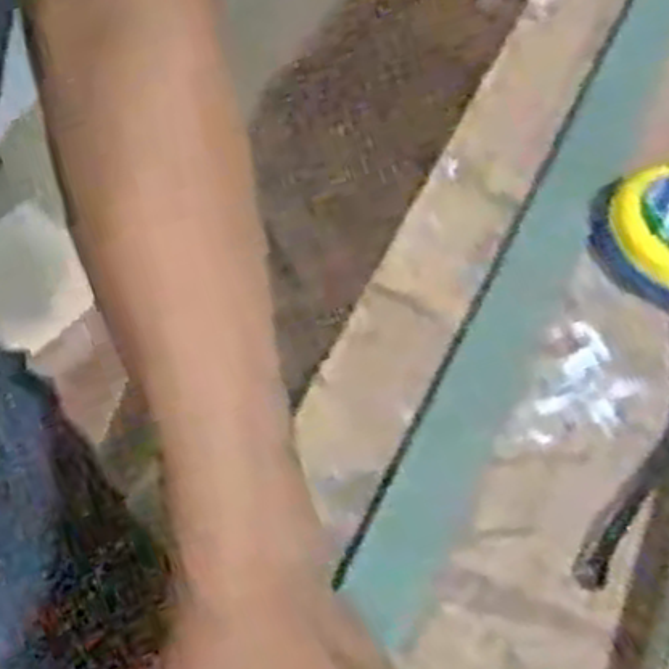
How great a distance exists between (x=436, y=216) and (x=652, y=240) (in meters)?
0.103

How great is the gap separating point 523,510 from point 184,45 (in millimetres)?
249

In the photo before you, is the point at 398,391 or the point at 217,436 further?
the point at 398,391

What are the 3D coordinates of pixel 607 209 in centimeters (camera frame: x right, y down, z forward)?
(13.4, -6.3, 59.3)

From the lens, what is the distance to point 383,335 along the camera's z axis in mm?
556

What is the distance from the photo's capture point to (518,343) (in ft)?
1.847

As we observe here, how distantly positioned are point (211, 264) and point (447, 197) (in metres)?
0.224

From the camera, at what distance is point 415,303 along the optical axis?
1.863 feet

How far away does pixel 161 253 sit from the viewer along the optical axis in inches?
16.18

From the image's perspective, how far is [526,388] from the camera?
554mm

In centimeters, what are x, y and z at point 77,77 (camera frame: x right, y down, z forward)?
(-9.1, -9.1, 39.9)

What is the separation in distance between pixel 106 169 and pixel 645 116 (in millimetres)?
433

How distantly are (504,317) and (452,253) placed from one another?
42mm

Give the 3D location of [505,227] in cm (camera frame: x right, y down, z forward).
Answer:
(8.5, -5.5, 59.8)

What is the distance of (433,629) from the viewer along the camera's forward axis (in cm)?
49.2

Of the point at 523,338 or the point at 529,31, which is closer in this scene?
the point at 523,338

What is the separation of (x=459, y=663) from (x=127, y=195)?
22.5 centimetres

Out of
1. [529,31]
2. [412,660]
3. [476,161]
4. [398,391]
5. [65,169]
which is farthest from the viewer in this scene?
[529,31]

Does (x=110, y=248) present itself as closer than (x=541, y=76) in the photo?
Yes

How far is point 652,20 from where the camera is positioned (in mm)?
759

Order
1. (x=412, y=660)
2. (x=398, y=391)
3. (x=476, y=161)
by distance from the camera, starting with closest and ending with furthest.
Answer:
(x=412, y=660) < (x=398, y=391) < (x=476, y=161)

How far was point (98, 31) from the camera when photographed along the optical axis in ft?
1.289

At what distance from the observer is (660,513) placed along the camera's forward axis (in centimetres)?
53.0
